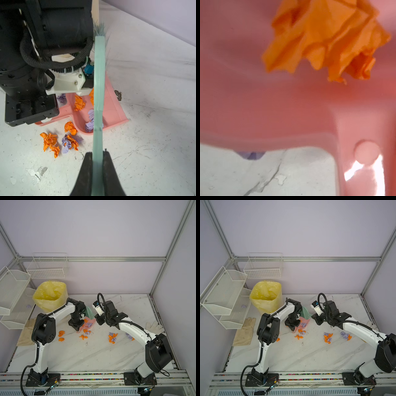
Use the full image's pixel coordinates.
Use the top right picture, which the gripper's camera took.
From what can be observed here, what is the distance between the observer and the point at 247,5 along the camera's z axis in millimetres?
79

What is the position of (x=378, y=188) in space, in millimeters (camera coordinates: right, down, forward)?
(33, 35, 79)

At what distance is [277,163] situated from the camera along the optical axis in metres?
0.13

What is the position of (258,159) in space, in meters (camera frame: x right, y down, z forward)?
(-0.022, 0.033, 0.127)

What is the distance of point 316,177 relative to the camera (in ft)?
0.44

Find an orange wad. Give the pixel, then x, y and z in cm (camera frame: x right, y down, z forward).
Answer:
(326, 26), at (0.9, -1.9, 6.0)

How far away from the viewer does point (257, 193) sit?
0.15m

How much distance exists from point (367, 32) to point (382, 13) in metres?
0.02

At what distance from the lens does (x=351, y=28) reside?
6.0cm

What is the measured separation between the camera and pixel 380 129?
6.9cm

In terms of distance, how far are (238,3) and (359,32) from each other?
43mm

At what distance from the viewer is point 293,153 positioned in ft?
0.40

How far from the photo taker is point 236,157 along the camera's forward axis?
12.8 centimetres
